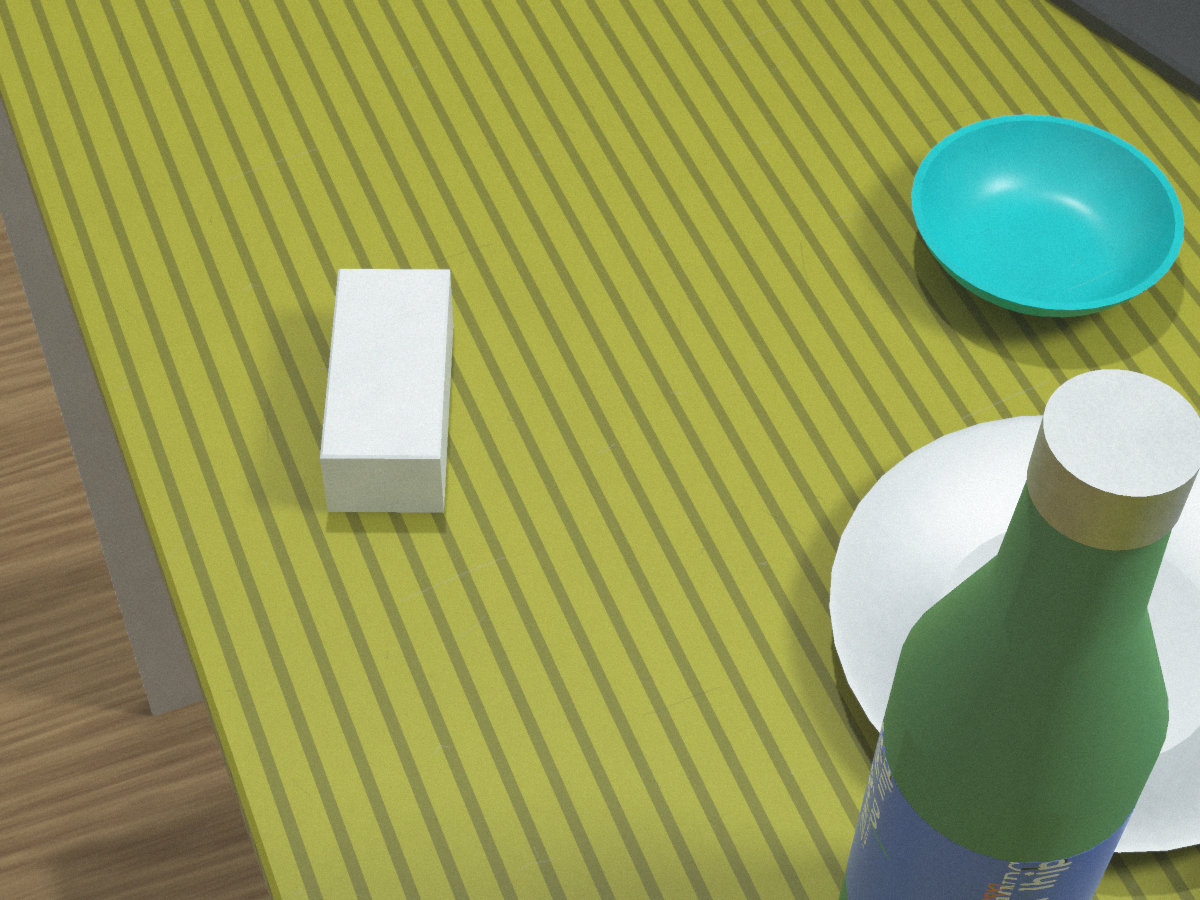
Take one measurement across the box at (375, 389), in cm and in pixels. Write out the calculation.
Real size ~ 3.8 cm
Endpoints: (327, 387), (449, 394)
Apparent size = sqrt((449 - 327)**2 + (394 - 387)**2) = 122 px
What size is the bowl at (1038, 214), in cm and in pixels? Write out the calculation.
Real size ~ 9.2 cm
Endpoints: (911, 193), (1182, 239)
Apparent size = sqrt((1182 - 911)**2 + (239 - 193)**2) = 275 px
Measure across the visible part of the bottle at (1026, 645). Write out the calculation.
Real size ~ 5.3 cm
Endpoints: (919, 619), (1163, 679)
Apparent size = sqrt((1163 - 919)**2 + (679 - 619)**2) = 251 px
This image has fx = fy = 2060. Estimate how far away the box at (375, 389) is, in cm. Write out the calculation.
Depth = focal length * real size / apparent size = 2060 * 3.8 / 122 = 64.2 cm
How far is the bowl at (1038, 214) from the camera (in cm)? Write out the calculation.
Depth = focal length * real size / apparent size = 2060 * 9.2 / 275 = 68.9 cm
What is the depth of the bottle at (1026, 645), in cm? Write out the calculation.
Depth = focal length * real size / apparent size = 2060 * 5.3 / 251 = 43.5 cm
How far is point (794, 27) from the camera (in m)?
0.796
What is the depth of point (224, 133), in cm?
75.5
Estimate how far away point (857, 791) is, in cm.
59.4
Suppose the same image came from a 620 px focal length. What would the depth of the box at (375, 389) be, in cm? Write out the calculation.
Depth = focal length * real size / apparent size = 620 * 3.8 / 122 = 19.3 cm
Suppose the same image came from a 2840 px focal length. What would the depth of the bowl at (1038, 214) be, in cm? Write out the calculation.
Depth = focal length * real size / apparent size = 2840 * 9.2 / 275 = 95.0 cm
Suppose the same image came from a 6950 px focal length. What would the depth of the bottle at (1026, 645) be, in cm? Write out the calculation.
Depth = focal length * real size / apparent size = 6950 * 5.3 / 251 = 146.8 cm
